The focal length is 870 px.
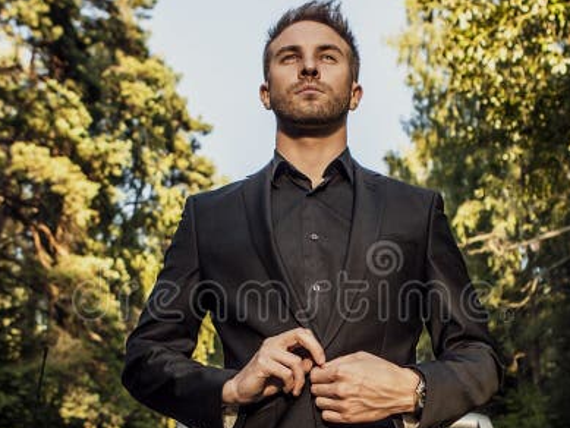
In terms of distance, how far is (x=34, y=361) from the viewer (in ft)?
62.5

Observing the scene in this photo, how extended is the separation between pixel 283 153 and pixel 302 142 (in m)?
0.05

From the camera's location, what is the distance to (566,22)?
8341 mm

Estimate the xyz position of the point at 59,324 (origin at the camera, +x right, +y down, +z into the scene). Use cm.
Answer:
(-474, 233, 1812)

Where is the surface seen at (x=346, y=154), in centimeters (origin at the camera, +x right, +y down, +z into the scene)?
(13, -12, 181)

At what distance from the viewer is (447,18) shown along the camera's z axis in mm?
9063

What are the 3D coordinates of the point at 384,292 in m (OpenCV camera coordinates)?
(0.19, 0.15, 1.62)

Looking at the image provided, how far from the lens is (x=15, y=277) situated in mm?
17300

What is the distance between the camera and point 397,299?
64.3 inches

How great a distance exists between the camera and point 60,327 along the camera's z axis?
1813 cm

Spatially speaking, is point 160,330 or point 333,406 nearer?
point 333,406

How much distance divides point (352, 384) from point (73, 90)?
1906 cm

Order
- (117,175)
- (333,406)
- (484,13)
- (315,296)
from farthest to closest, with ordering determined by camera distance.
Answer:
(117,175) > (484,13) > (315,296) > (333,406)

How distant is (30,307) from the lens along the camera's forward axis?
58.1 feet

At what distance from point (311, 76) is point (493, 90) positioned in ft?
28.2

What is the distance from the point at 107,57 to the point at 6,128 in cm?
498

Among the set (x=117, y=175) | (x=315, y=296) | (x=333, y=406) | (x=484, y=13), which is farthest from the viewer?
(x=117, y=175)

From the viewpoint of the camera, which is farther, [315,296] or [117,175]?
[117,175]

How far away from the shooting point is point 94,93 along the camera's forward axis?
20138 millimetres

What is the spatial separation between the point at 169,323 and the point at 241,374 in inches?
12.6

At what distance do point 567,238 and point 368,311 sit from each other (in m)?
18.7

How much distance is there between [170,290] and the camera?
5.68ft

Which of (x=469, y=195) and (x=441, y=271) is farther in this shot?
(x=469, y=195)
